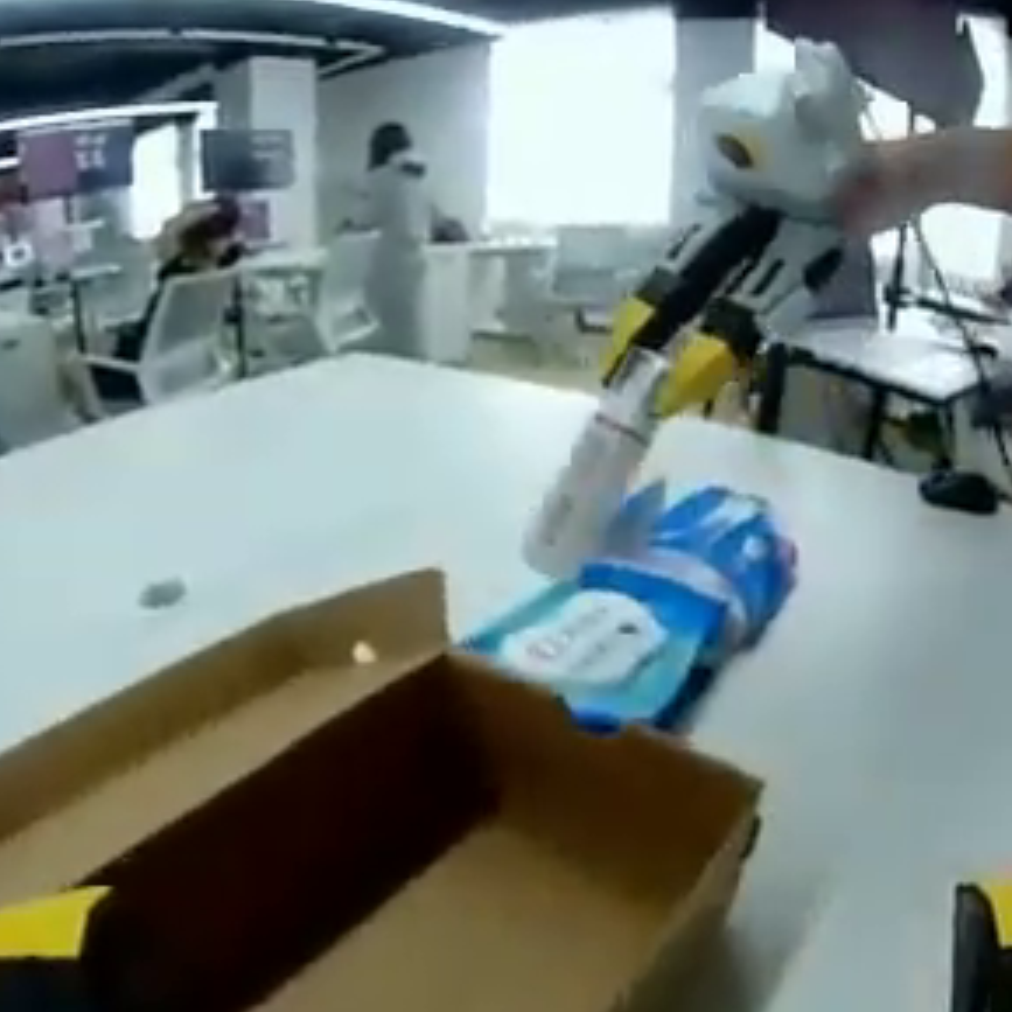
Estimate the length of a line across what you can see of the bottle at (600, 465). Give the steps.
True span ≈ 12.1 cm
Edges: (546, 575), (656, 356)
Span in pixels = √((656 − 546)² + (575 − 356)²) = 245 px
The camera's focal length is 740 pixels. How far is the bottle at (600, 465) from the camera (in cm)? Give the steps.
Depth = focal length × true span ÷ span in pixels = 740 × 12.1 ÷ 245 = 36.5 cm
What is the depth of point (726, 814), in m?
0.262
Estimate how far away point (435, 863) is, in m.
0.322
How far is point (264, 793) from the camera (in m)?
0.256
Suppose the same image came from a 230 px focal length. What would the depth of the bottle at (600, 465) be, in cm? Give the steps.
Depth = focal length × true span ÷ span in pixels = 230 × 12.1 ÷ 245 = 11.4 cm
